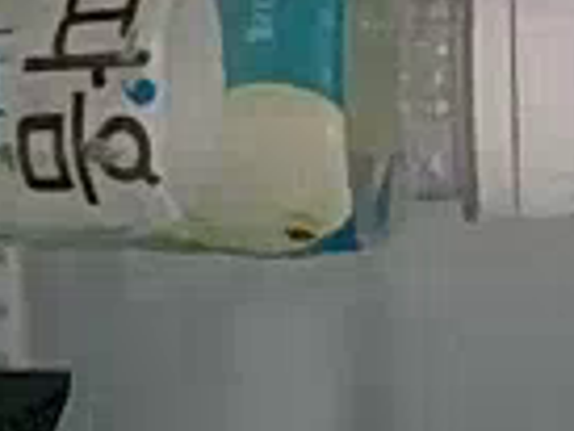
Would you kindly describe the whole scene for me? The photo is a blurry close-up of a pale package with large dark Korean lettering turned on its side, next to teal and cream areas. Some clear or translucent material and a whitish object appear toward the upper right. The lower part is a plain grey surface, with a dark object at the bottom left corner.
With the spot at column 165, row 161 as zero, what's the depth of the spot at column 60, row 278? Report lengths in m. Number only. 0.21
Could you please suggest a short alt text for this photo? Packaged item with Korean lettering, seen sideways
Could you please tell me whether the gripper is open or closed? I can't tell, because the gripper's fingers aren't clearly visible in this photo.
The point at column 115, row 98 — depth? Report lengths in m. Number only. 0.13
